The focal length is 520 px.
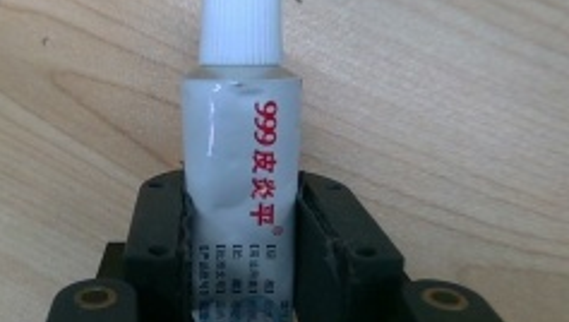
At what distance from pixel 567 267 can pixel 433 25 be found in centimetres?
6.6

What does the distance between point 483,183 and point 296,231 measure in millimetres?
58

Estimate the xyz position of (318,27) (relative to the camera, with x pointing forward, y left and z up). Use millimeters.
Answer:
(127, -7, 31)

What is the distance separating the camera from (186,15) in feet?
0.407

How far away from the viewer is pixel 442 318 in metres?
0.069

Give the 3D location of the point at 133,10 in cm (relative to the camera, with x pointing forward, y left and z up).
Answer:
(12.3, 3.7, 3.6)

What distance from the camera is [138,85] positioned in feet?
0.407

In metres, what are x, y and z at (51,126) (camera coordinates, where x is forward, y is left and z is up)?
(0.123, 0.058, 0.009)

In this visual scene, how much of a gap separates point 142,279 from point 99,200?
2.34 inches

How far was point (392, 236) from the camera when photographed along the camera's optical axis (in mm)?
131

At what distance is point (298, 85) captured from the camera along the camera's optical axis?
8.9 cm

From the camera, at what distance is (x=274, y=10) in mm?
89

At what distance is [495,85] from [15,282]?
12.7 centimetres

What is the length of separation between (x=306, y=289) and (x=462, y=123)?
63mm

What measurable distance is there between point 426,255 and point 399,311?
0.061m

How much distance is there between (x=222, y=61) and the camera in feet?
0.287

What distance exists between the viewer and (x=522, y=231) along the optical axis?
134 millimetres

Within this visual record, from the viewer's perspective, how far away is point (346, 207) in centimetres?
9.0

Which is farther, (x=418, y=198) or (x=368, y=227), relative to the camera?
(x=418, y=198)

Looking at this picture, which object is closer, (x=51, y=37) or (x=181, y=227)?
(x=181, y=227)

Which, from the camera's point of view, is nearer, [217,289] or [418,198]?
[217,289]
